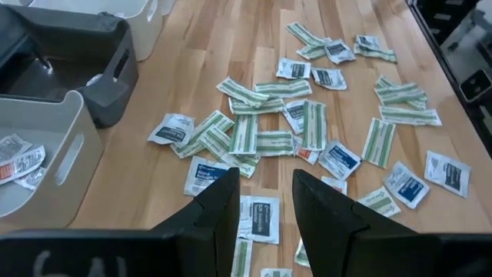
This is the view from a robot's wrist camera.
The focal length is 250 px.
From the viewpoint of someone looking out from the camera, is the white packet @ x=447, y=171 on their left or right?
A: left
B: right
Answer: B
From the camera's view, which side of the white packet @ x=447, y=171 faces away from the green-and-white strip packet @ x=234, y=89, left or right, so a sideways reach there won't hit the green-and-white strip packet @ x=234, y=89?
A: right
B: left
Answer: A
